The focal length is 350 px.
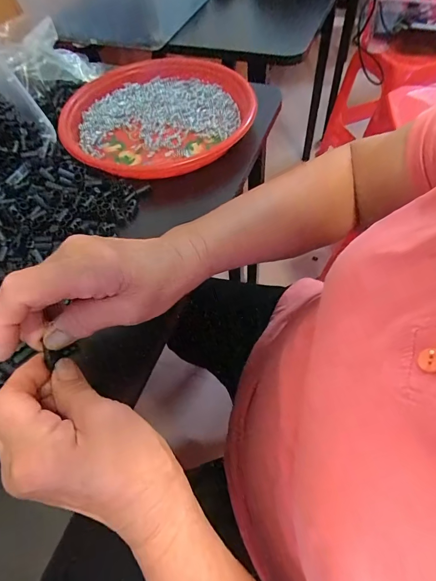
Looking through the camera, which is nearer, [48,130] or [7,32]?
[48,130]

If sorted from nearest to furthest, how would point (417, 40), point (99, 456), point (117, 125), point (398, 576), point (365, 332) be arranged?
point (398, 576) < point (99, 456) < point (365, 332) < point (117, 125) < point (417, 40)

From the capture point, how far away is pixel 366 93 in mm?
1420

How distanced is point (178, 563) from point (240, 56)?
0.639m

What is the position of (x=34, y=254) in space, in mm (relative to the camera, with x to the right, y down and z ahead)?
(-175, -35, 338)

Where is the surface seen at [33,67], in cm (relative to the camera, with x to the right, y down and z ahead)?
(-23.7, -28.6, 45.4)

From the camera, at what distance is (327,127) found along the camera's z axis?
1.488 meters

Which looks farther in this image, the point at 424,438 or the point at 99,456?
the point at 99,456

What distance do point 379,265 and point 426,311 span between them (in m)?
0.045

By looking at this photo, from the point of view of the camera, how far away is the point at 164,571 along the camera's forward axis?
190mm

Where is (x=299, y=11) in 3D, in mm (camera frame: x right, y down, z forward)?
(193, -663, 841)

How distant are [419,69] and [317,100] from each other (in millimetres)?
401

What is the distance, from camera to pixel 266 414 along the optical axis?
0.298m

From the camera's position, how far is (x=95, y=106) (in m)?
0.462

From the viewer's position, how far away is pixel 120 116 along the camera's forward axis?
0.462 metres

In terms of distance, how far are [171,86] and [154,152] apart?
13.9 cm

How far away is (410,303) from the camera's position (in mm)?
200

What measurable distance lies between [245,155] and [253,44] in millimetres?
591

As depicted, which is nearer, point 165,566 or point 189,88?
point 165,566

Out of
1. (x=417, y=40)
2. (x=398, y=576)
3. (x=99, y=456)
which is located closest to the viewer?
(x=398, y=576)

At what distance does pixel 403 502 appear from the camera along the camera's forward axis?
150 mm

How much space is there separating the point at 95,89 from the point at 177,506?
50.1 centimetres

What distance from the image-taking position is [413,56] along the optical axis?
3.607ft
